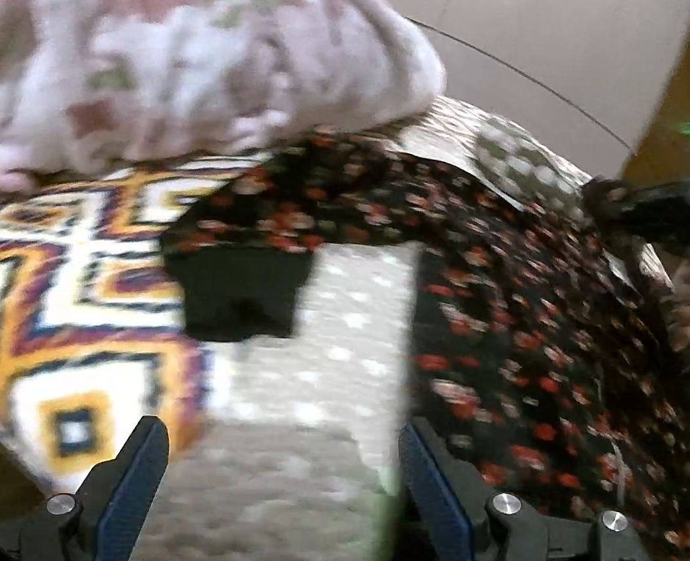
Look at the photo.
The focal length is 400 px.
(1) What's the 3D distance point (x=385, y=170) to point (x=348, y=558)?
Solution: roughly 38.0 cm
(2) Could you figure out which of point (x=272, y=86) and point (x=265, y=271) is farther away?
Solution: point (x=272, y=86)
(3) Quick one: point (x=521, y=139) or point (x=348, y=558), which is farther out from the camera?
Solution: point (x=521, y=139)
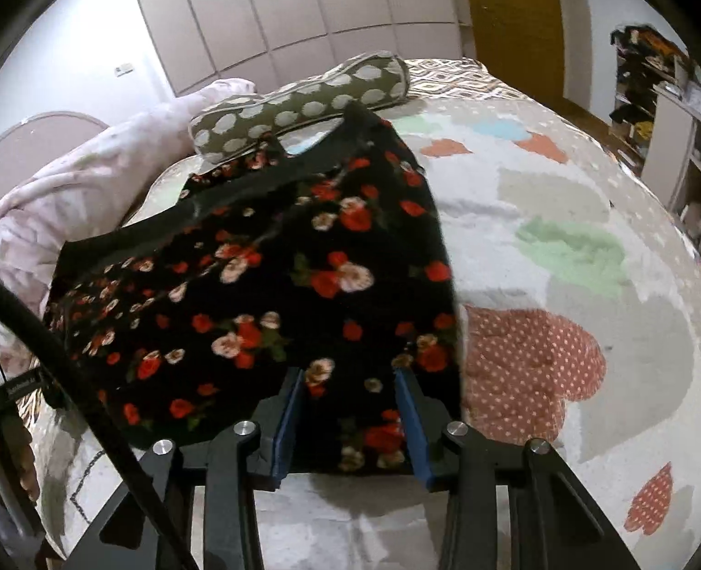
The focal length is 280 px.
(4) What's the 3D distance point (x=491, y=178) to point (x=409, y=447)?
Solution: roughly 26.0 cm
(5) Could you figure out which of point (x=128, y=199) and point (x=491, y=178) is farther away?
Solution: point (x=128, y=199)
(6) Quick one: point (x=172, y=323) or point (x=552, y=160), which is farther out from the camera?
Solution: point (x=552, y=160)
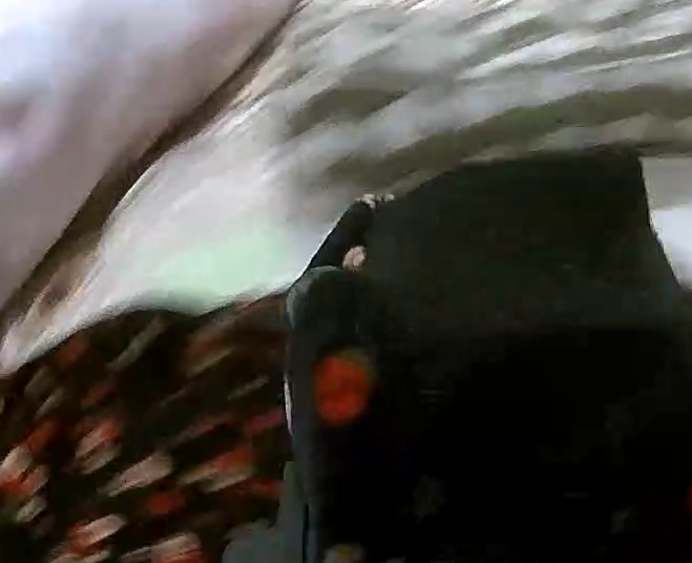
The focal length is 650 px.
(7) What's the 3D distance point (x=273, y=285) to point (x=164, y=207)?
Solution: roughly 15.7 cm
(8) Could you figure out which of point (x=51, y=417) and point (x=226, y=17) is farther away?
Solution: point (x=226, y=17)
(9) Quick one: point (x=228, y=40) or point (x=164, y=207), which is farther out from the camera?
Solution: point (x=228, y=40)
